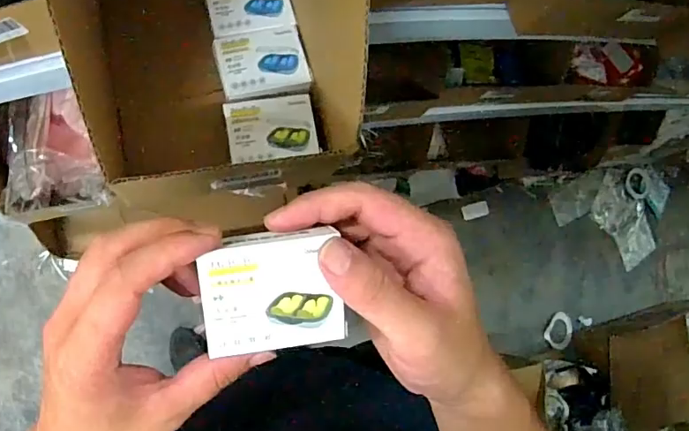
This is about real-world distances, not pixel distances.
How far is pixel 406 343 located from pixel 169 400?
0.109 metres

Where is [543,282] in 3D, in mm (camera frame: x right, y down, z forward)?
(614, 184, 1563)

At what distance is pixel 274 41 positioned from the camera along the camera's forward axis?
15.21 inches

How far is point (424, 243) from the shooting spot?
245 millimetres

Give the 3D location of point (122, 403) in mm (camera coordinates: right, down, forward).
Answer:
(-94, 83, 212)

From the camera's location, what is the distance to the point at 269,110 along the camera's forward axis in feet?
1.220

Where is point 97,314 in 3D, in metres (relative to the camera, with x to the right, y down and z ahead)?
(-0.098, 0.040, 0.198)

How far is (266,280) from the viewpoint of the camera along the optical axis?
0.229m

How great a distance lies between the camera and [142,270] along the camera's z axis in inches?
7.95

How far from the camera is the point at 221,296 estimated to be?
22.4 cm

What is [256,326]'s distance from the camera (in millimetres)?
231

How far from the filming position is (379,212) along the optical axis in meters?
0.244

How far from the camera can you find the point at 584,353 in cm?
144.1
